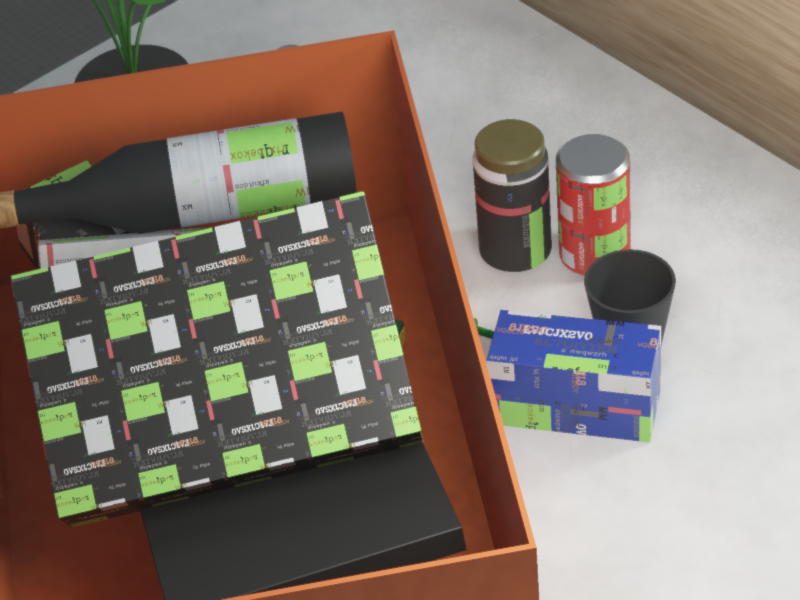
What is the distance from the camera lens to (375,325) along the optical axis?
1.726 metres

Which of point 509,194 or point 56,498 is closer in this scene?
point 56,498

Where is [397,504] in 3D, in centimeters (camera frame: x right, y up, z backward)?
(-0.2, -15.3, -169.9)

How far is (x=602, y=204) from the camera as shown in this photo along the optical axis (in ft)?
6.571

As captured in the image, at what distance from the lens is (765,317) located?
2016mm

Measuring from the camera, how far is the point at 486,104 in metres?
2.258

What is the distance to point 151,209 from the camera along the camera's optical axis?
6.189 ft

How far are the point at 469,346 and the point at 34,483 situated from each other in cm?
42.4

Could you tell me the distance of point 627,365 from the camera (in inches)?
73.90

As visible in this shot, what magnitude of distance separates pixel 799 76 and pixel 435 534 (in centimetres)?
73.0

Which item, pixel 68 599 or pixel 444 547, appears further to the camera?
pixel 68 599

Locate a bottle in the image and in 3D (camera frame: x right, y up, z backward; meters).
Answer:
(200, 178), at (-0.166, 0.101, -1.883)

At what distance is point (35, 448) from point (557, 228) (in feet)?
1.724

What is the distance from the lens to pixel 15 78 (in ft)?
11.210

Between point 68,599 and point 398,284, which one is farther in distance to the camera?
point 398,284

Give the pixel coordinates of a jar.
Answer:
(512, 195)

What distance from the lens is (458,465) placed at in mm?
1916

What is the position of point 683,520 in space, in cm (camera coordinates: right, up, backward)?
(23.2, -18.0, -185.8)

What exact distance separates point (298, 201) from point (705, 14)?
543 mm
